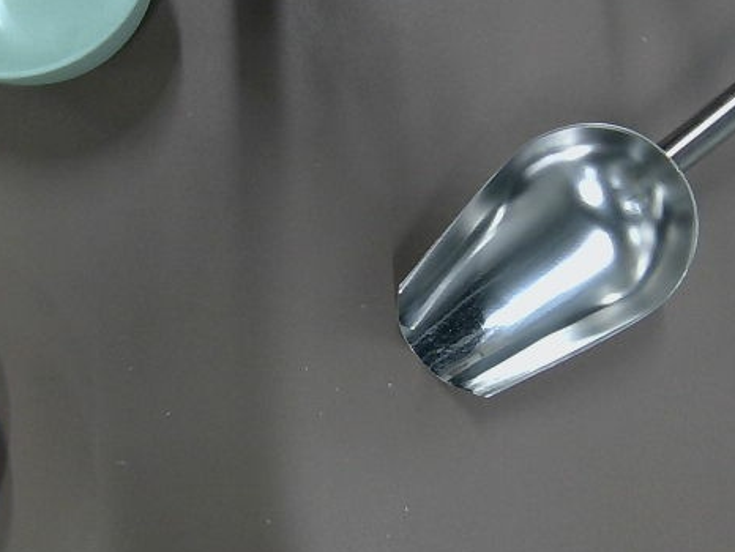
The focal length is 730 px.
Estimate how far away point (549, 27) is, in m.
0.384
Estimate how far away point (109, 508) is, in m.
0.371
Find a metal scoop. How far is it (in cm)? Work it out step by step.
Location: (576, 240)
Opposite edges: (593, 124), (675, 289)
Size in the image = √((675 − 593)² + (289 − 124)²) = 184 px
Actual size ≈ 8.6 cm
Depth = focal length × actual size ÷ size in the image = 730 × 8.6 ÷ 184 = 34.1 cm
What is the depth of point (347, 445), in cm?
37.2
